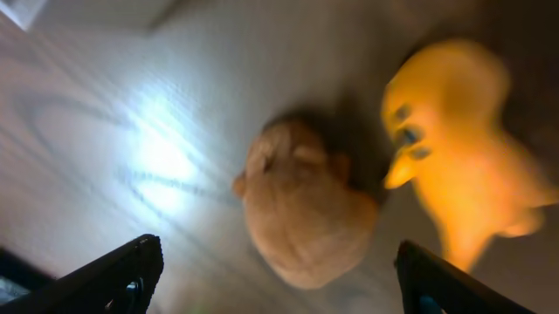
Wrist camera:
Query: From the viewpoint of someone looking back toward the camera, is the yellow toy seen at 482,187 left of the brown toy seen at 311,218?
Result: Yes.
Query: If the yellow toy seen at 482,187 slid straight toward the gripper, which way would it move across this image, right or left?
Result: Left.
